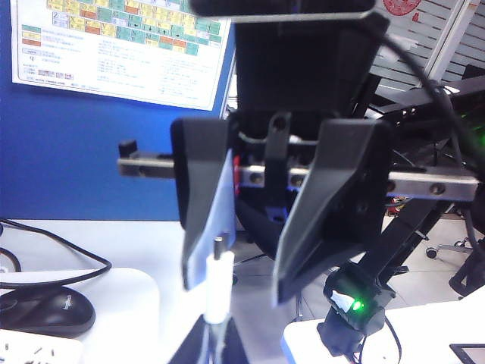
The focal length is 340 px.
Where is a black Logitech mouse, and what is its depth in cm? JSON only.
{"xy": [54, 311], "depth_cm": 36.2}
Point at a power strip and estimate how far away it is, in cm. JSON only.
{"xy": [20, 348], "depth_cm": 32.8}
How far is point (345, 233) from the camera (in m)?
0.150
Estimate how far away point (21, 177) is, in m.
0.461
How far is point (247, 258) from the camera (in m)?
1.565
